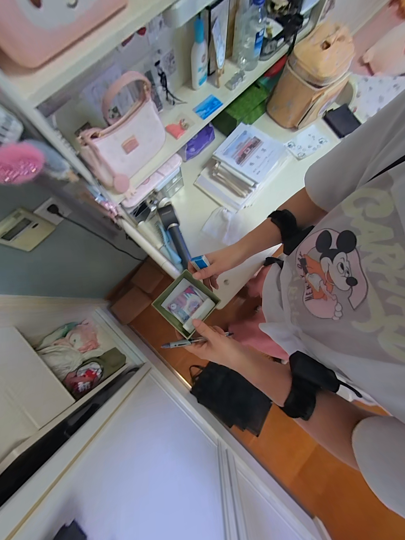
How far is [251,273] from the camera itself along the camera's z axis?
0.606 m

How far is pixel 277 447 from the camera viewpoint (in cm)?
116.3

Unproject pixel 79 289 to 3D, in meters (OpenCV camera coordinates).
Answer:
(-0.716, 0.114, 1.044)

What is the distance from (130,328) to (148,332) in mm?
156

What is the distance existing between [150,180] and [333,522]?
195.6cm

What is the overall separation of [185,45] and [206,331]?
2.487ft

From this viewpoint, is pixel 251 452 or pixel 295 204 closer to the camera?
pixel 295 204

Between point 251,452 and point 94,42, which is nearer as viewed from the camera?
point 94,42

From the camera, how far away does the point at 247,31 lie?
19.79 inches

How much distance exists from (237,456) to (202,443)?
0.997 ft

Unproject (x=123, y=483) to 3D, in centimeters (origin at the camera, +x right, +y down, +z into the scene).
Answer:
(-24.2, 65.9, 55.2)

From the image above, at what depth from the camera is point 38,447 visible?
21.65 inches

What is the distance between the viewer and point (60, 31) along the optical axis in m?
0.238

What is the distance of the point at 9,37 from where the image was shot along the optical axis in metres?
0.218

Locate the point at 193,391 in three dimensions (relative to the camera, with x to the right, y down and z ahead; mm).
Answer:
(-63, 813, 1194)

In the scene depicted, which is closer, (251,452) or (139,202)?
(139,202)

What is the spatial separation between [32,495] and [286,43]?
133.0cm

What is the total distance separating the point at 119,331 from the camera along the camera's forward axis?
1181 millimetres

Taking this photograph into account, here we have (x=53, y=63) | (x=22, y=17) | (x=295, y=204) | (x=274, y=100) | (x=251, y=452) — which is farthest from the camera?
(x=251, y=452)

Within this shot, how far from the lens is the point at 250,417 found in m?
1.136

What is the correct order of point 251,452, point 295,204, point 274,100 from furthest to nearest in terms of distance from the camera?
point 251,452, point 274,100, point 295,204

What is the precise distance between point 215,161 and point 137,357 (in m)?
1.135

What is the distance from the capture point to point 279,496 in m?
1.037
